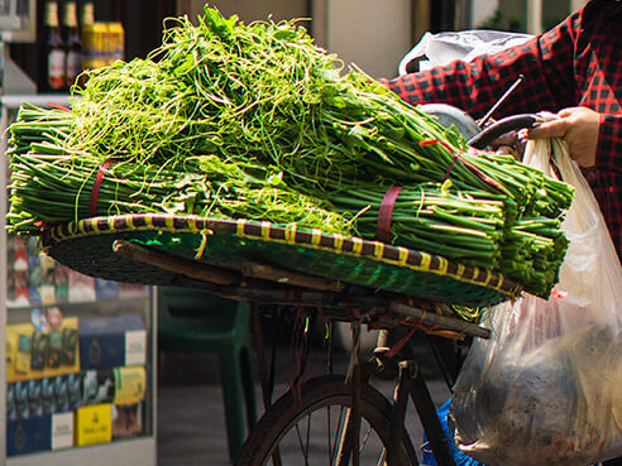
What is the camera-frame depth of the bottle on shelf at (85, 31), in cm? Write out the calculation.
Opposite edges: (87, 1), (84, 68)
Physical size across the view ≈ 24.9 cm
Size in pixels = √((87 - 84)² + (68 - 1)²) = 67 px
Focal length ≈ 2130 px
Distance = focal length × physical size / size in pixels = 2130 × 24.9 / 67 = 791.6 cm
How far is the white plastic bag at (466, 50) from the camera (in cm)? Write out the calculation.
Opposite edges: (398, 66), (534, 36)
Physical size across the view ≈ 32.0 cm
Size in pixels = √((534 - 398)² + (66 - 36)²) = 139 px
Distance = focal length × physical size / size in pixels = 2130 × 32.0 / 139 = 490.4 cm
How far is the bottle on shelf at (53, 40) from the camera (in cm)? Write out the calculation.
Opposite edges: (53, 0), (56, 91)
Physical size across the view ≈ 33.6 cm
Size in pixels = √((56 - 53)² + (91 - 0)²) = 91 px
Distance = focal length × physical size / size in pixels = 2130 × 33.6 / 91 = 786.5 cm
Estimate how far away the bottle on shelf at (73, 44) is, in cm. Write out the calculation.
Opposite edges: (69, 1), (74, 82)
Physical size across the view ≈ 30.4 cm
Size in pixels = √((74 - 69)² + (82 - 1)²) = 81 px
Distance = focal length × physical size / size in pixels = 2130 × 30.4 / 81 = 799.4 cm
